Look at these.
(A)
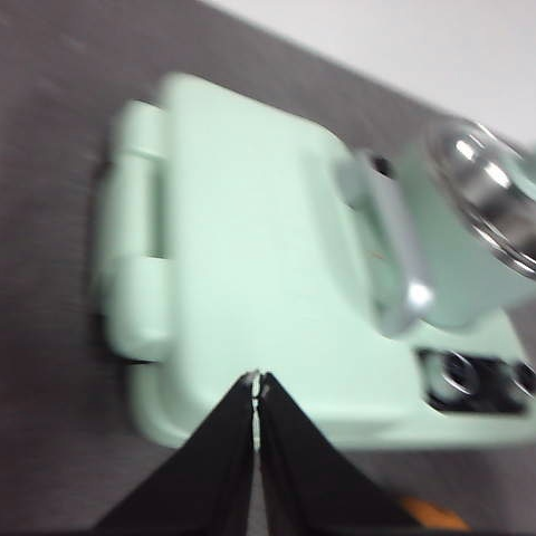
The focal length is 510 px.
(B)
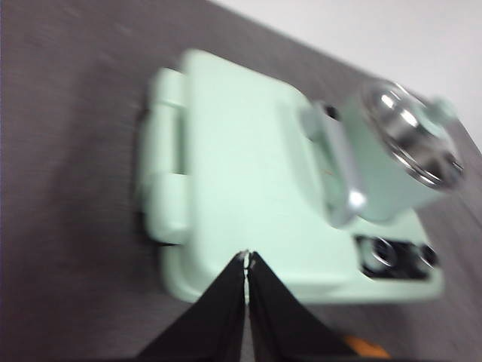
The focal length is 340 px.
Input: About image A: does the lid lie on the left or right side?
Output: Right
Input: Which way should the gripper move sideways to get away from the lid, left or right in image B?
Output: Left
